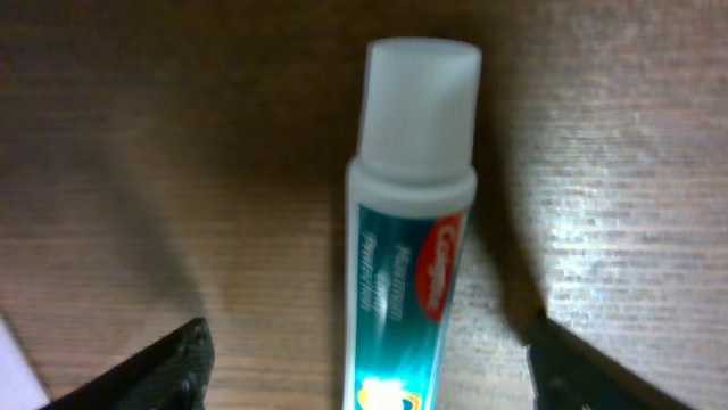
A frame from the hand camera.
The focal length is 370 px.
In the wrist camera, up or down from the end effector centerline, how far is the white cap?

6.7 centimetres up

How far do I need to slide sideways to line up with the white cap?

0.9 centimetres right

